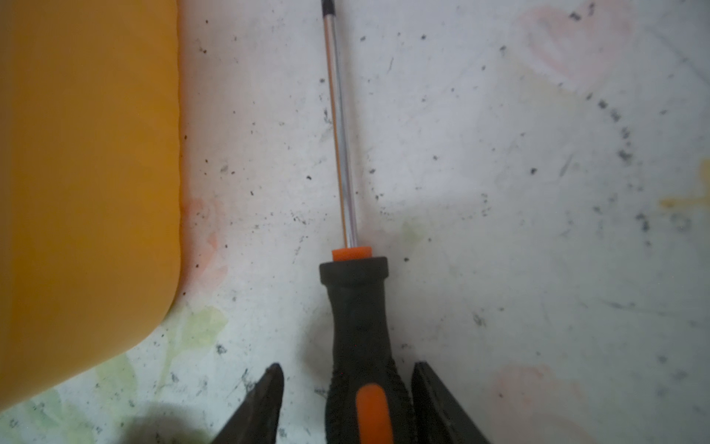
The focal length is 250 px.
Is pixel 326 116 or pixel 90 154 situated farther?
pixel 326 116

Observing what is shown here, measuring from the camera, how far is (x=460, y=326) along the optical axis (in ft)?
0.310

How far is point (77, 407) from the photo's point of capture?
5.32 inches

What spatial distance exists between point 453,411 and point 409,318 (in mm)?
34

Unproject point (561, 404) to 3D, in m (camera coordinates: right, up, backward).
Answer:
(0.075, -0.057, -0.087)

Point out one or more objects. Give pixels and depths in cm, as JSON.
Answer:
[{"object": "screwdriver", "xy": [358, 316], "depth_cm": 8.3}]

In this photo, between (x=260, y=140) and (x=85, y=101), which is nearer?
(x=85, y=101)

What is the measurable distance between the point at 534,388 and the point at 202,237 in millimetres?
147

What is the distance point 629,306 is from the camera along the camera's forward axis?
3.29 inches

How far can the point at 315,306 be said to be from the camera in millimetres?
106

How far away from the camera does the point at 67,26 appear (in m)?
0.070

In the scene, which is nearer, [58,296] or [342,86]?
[58,296]

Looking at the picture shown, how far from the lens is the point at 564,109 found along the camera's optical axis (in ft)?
0.289

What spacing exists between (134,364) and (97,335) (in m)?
0.063

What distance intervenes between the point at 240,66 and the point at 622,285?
6.71 inches

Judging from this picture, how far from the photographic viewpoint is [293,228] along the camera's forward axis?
0.109 meters

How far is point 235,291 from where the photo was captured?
0.114 metres

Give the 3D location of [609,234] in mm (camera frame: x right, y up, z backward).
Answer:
(89, -1, -85)
